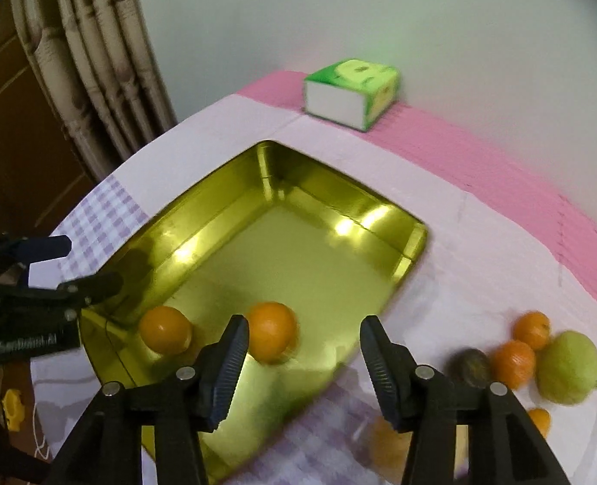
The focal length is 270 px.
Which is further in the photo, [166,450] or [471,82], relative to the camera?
[471,82]

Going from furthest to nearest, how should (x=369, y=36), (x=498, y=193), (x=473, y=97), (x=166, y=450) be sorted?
(x=369, y=36) > (x=473, y=97) > (x=498, y=193) > (x=166, y=450)

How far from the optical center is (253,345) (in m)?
0.15

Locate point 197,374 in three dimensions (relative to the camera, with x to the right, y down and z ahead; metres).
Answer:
(-0.033, 0.043, 0.074)

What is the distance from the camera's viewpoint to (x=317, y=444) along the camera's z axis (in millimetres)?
137

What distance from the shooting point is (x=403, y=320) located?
183mm

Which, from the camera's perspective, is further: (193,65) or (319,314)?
(193,65)

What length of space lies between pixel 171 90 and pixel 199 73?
0.867ft

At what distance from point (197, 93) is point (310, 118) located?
0.62 meters

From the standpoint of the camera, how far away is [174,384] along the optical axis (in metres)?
0.07

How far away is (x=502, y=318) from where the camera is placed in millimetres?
172

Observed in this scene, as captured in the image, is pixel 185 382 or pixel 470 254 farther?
pixel 470 254

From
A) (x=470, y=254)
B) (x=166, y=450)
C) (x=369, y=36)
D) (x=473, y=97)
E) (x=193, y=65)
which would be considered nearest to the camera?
(x=166, y=450)

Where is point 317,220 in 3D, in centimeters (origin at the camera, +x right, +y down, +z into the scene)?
(1.7, -2.0, 23.8)

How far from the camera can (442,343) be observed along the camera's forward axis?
0.554 ft

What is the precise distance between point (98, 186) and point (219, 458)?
36.6 centimetres

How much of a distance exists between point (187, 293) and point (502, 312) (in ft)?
0.89

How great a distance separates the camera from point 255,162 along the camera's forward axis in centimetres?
24.3

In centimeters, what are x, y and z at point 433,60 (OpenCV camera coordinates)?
(19.2, -26.4, 28.0)

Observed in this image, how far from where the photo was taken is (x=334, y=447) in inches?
5.32

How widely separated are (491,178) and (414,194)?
0.428 ft

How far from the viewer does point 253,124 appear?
0.34 meters

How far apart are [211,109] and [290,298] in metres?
0.35
